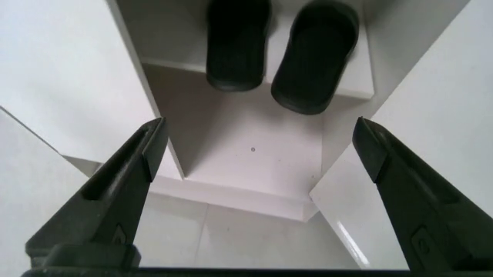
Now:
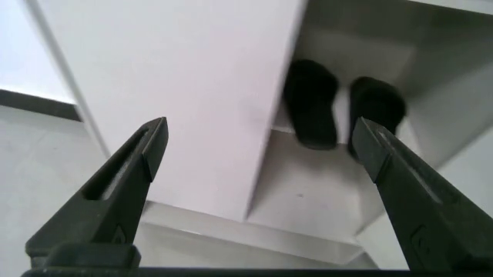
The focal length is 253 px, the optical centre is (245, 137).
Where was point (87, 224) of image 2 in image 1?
on the gripper
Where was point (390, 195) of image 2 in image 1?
on the gripper
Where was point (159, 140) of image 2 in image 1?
on the gripper
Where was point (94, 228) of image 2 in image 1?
on the gripper
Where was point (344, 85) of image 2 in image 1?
[293, 10]
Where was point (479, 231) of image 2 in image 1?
on the gripper
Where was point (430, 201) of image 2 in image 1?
on the gripper
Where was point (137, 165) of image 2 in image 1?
on the gripper
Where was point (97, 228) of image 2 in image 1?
on the gripper
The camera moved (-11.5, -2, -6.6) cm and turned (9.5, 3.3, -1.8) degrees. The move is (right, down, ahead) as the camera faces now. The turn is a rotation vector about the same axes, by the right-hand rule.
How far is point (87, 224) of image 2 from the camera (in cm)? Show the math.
In image 1: it moves with the camera, so can't triangulate
Depth ≈ 6.6 cm
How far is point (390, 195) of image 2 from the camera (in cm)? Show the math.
In image 1: it moves with the camera, so can't triangulate
Depth ≈ 9.8 cm
